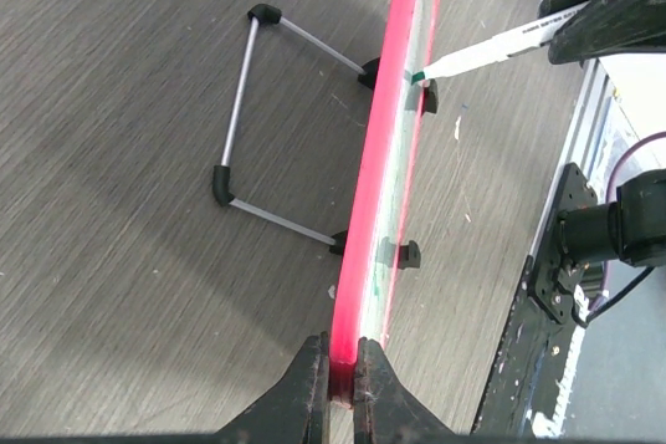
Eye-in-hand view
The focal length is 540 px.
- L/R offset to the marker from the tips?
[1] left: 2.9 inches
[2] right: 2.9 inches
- 2
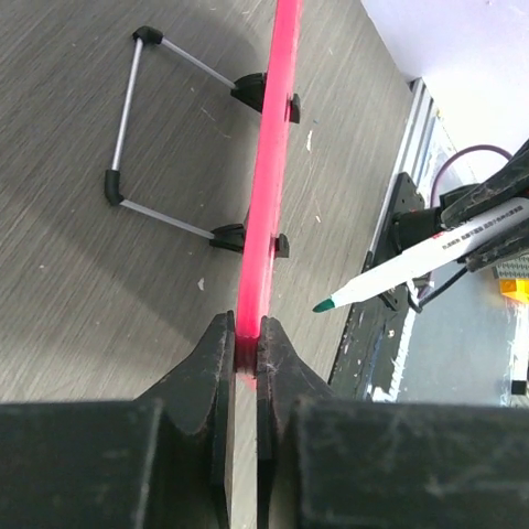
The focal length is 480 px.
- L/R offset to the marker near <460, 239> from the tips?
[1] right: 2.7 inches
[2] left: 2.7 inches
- 1
